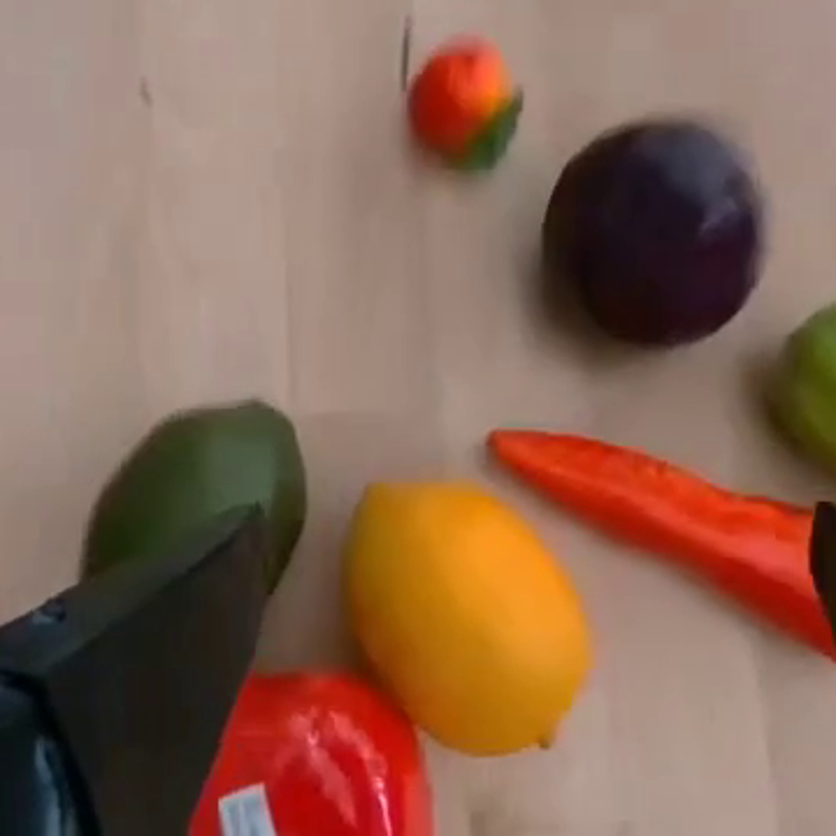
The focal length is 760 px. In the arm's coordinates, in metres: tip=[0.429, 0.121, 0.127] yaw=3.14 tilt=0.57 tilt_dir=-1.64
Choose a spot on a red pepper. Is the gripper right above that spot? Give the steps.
Red pepper: pixel (316, 762)
Going straight down, the gripper lands at: (488, 563)
Error right in the image ~ -0.039 m
Error up in the image ~ -0.044 m
Image right, in the arm's axes = (cos(yaw), sin(yaw)) = (cos(3.14), sin(3.14)) = (-1.000, 0.002)
Image up, in the arm's axes = (-sin(yaw), cos(yaw)) = (-0.002, -1.000)
Move = error right * image right + error up * image up = -0.039 * (-1.000, 0.002) + (-0.044) * (-0.002, -1.000) = (0.039, 0.044) m
Target = tip + move = (0.429, 0.121) + (0.039, 0.044) = (0.468, 0.165) m
Length of the move = sqrt(0.039**2 + 0.044**2) = 0.059 m
Lined up (within 0.02 m)? 0.059 >= 0.02, so no
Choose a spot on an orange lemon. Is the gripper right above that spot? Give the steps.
Orange lemon: pixel (465, 609)
Going straight down, the gripper lands at: (488, 563)
Error right in the image ~ -0.006 m
Error up in the image ~ -0.011 m
Image right, in the arm's axes = (cos(yaw), sin(yaw)) = (cos(3.14), sin(3.14)) = (-1.000, 0.002)
Image up, in the arm's axes = (-sin(yaw), cos(yaw)) = (-0.002, -1.000)
Move = error right * image right + error up * image up = -0.006 * (-1.000, 0.002) + (-0.011) * (-0.002, -1.000) = (0.006, 0.011) m
Target = tip + move = (0.429, 0.121) + (0.006, 0.011) = (0.435, 0.132) m
Length of the move = sqrt(0.006**2 + 0.011**2) = 0.013 m
Lined up (within 0.02 m)? 0.013 < 0.02, so yes
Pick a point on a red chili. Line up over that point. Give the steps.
Red chili: pixel (669, 523)
Going straight down, the gripper lands at: (488, 563)
Error right in the image ~ 0.053 m
Error up in the image ~ 0.011 m
Image right, in the arm's axes = (cos(yaw), sin(yaw)) = (cos(3.14), sin(3.14)) = (-1.000, 0.002)
Image up, in the arm's axes = (-sin(yaw), cos(yaw)) = (-0.002, -1.000)
Move = error right * image right + error up * image up = 0.053 * (-1.000, 0.002) + 0.011 * (-0.002, -1.000) = (-0.053, -0.011) m
Target = tip + move = (0.429, 0.121) + (-0.053, -0.011) = (0.376, 0.110) m
Length of the move = sqrt((-0.053)**2 + (-0.011)**2) = 0.054 m
Lined up before the move (within 0.02 m)? 0.054 >= 0.02, so no
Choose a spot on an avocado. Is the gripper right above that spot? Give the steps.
Avocado: pixel (200, 484)
Going straight down, the gripper lands at: (488, 563)
Error right in the image ~ -0.069 m
Error up in the image ~ 0.018 m
Image right, in the arm's axes = (cos(yaw), sin(yaw)) = (cos(3.14), sin(3.14)) = (-1.000, 0.002)
Image up, in the arm's axes = (-sin(yaw), cos(yaw)) = (-0.002, -1.000)
Move = error right * image right + error up * image up = -0.069 * (-1.000, 0.002) + 0.018 * (-0.002, -1.000) = (0.069, -0.018) m
Target = tip + move = (0.429, 0.121) + (0.069, -0.018) = (0.498, 0.103) m
Length of the move = sqrt(0.069**2 + (-0.018)**2) = 0.071 m
Lined up (within 0.02 m)? 0.071 >= 0.02, so no
